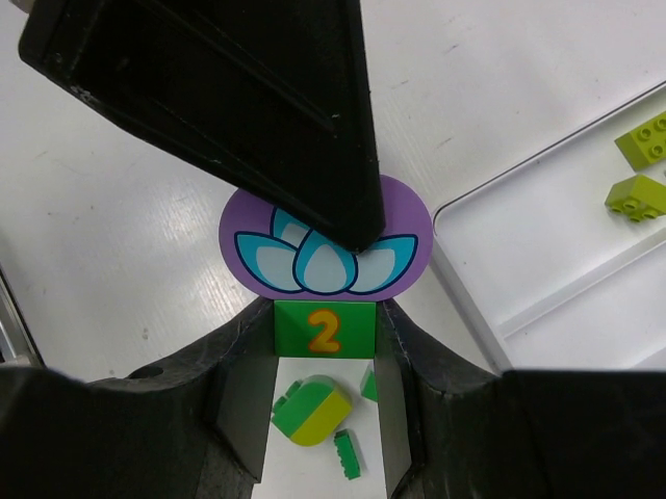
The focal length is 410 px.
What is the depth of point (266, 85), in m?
0.093
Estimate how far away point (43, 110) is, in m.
0.359
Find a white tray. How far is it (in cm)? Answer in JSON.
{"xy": [556, 281], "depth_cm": 33.0}
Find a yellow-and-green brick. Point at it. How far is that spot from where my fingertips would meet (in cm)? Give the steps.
Where the fingertips would meet: pixel (326, 298), depth ~ 14.9 cm
Yellow-and-green brick: pixel (308, 413), depth ~ 29.5 cm
Ahead = object depth - fingertip depth = 29.5 - 14.9 = 14.6 cm
Right of the fingertips ~ -1.8 cm
Down from the fingertips ~ 10.2 cm
Distance = sqrt(ahead**2 + right**2 + down**2) = sqrt(14.6**2 + (-1.8)**2 + 10.2**2) = 17.9 cm
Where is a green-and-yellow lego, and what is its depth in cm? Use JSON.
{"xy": [637, 198], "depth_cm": 30.5}
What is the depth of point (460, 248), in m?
0.334
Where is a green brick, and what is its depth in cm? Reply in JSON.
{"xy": [334, 330], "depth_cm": 12.8}
